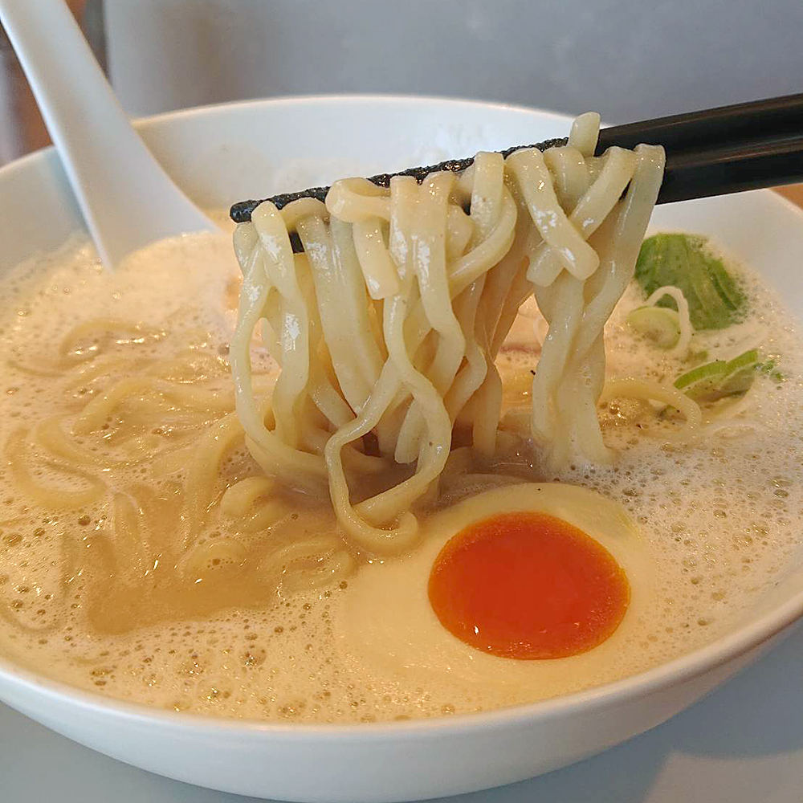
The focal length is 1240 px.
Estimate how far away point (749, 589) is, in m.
0.20
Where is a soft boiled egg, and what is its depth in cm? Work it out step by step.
Position in the image: (505, 598)
Opposite edges: (336, 634), (652, 567)
Size in the image = √((652 - 336)² + (634 - 567)²) = 323 px
Actual size ≈ 5.3 cm
Depth = focal length × actual size / size in the image = 1240 × 5.3 / 323 = 20.3 cm
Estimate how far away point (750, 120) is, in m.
0.21
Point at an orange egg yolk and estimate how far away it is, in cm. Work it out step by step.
Position in the image: (528, 588)
Opposite edges: (430, 576), (629, 597)
Size in the image = √((629 - 430)² + (597 - 576)²) = 200 px
Actual size ≈ 3.3 cm
Depth = focal length × actual size / size in the image = 1240 × 3.3 / 200 = 20.5 cm
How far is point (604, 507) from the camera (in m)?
0.22
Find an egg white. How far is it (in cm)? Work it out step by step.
Position in the image: (439, 656)
Opposite edges: (336, 641), (651, 564)
Size in the image = √((651 - 336)² + (641 - 564)²) = 324 px
Actual size ≈ 5.3 cm
Depth = focal length × actual size / size in the image = 1240 × 5.3 / 324 = 20.3 cm
